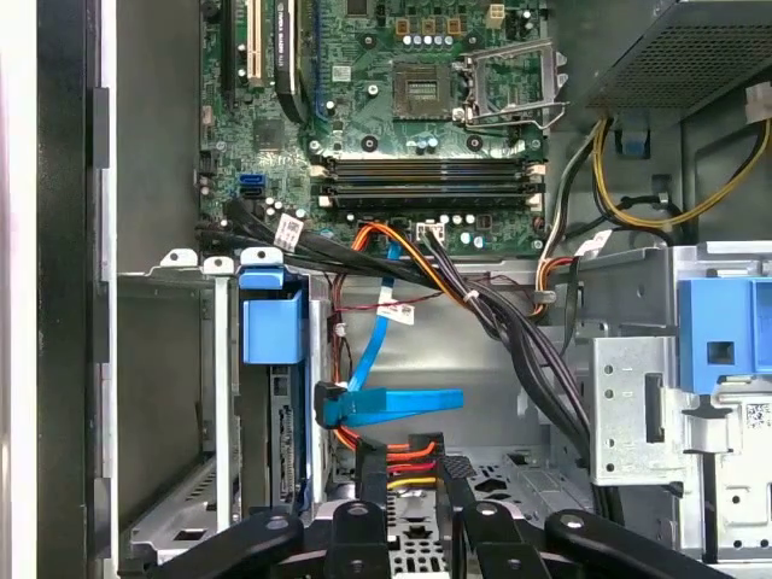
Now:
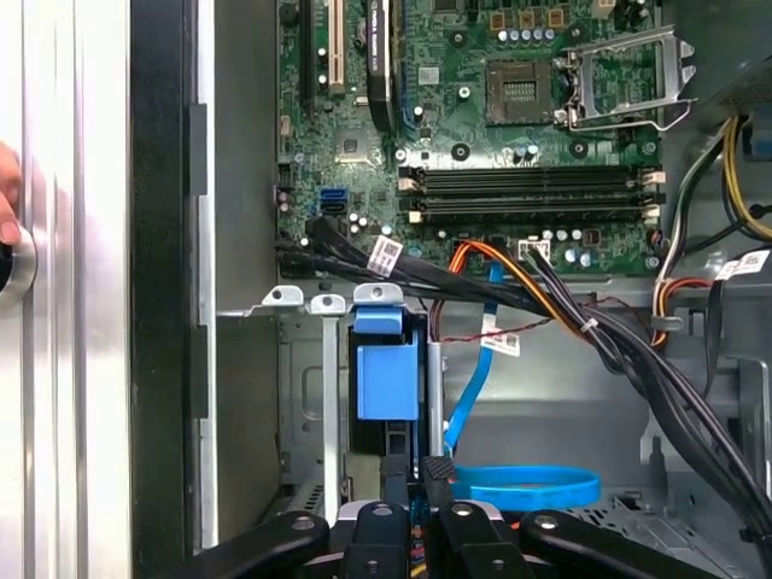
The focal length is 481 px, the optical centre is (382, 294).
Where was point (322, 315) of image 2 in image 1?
[214, 275]
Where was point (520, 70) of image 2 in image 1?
[423, 71]
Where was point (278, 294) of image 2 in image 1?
[174, 256]
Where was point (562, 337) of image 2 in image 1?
[462, 312]
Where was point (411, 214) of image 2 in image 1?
[321, 198]
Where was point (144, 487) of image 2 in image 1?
[48, 423]
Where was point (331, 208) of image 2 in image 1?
[249, 192]
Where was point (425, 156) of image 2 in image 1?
[337, 146]
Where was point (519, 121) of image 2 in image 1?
[421, 117]
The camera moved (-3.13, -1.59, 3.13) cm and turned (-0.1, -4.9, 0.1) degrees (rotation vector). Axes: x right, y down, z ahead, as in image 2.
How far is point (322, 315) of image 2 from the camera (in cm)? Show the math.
In image 1: (214, 275)
Lens distortion: small
With the camera's turn undone = (214, 275) rotated by (0.1, 4.9, -0.1) degrees = (259, 275)
Shift in x = 259 - 322 = -63 px
Pixels from centre = 259 - 382 = -123 px
Depth = (focal length · move right - pixels from centre · move ahead) / shift = (481 · (-3.13) - (-123) · 3.13) / (-63) = (-1505.53 - (-384.99)) / (-63) = -1120.54 / (-63) = 17.8 cm
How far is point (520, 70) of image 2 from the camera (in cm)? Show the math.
In image 1: (423, 71)
Lens distortion: small
With the camera's turn undone = (423, 71) rotated by (0.1, 4.9, -0.1) degrees = (464, 67)
Shift in x = 464 - 520 = -56 px
Pixels from centre = 464 - 382 = 82 px
Depth = (focal length · move right - pixels from centre · move ahead) / shift = (481 · (-3.13) - 82 · 3.13) / (-56) = (-1505.53 - 256.66) / (-56) = -1762.19 / (-56) = 31.5 cm
